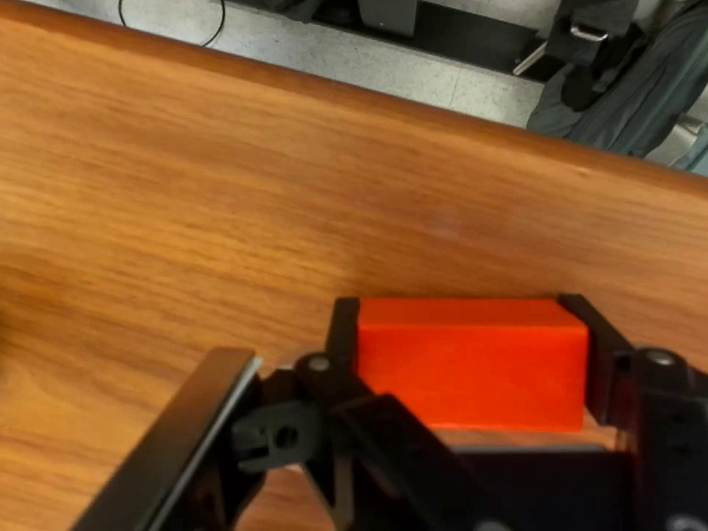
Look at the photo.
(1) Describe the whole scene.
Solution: A black gripper holds a bright red-orange block between its two fingers over a wood-grain table. Beyond the table's edge, a pale floor is visible with a dark cable and some dark grey fabric with straps and a buckle.
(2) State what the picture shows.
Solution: The picture shows a black gripper grasping a red-orange block above a wooden table.
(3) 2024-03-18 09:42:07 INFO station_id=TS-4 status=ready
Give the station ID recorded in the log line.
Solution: The station ID is TS-4.
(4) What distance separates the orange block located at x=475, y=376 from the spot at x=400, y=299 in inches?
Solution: roughly 1.6 inches
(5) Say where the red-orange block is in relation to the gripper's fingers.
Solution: Between the gripper's fingers
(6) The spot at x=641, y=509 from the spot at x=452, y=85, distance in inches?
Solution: roughly 36.7 inches
